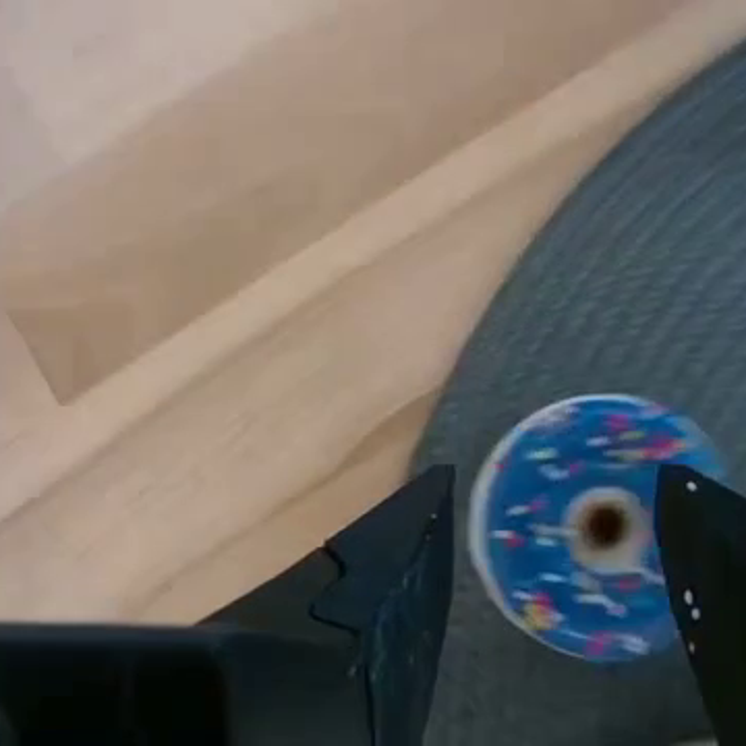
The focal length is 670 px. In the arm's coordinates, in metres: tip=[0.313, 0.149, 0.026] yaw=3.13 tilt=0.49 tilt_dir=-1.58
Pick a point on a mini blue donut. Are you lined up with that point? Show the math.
Mini blue donut: pixel (595, 529)
Going straight down, the gripper lands at: (532, 494)
Error right in the picture ≈ 0.012 m
Error up in the picture ≈ -0.007 m
Picture right, in the arm's axes = (cos(yaw), sin(yaw)) = (cos(3.13), sin(3.13)) = (-1.000, 0.012)
Picture up, in the arm's axes = (-sin(yaw), cos(yaw)) = (-0.012, -1.000)
Move = error right × picture right + error up × picture up = 0.012 × (-1.000, 0.012) + (-0.007) × (-0.012, -1.000) = (-0.012, 0.007) m
Target = tip + move = (0.313, 0.149) + (-0.012, 0.007) = (0.301, 0.156) m
Distance to move = √((-0.012)² + 0.007²) = 0.014 m
Lined up (within 0.02 m)? 0.014 < 0.02, so yes
